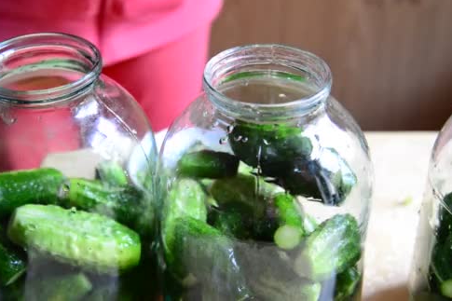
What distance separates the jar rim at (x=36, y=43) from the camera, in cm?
74.0

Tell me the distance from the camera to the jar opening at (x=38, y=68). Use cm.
75.0

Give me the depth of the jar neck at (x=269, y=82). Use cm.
72.3

